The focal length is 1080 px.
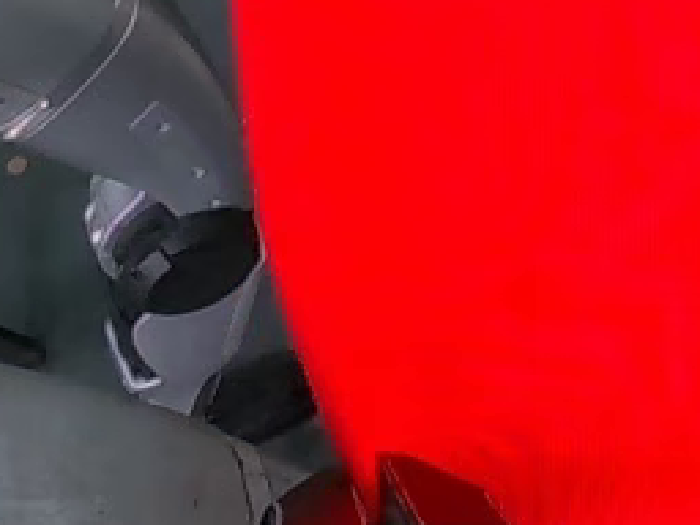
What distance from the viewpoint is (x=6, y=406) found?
273 millimetres

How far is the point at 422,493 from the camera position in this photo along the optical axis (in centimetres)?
8.6

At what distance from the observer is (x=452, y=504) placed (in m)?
0.08

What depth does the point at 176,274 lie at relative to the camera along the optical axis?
65.0cm

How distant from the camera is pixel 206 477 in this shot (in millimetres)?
311

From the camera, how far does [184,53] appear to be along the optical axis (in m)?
0.52

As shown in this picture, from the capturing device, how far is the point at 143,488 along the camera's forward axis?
29.0 cm

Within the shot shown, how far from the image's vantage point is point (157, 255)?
0.64 meters
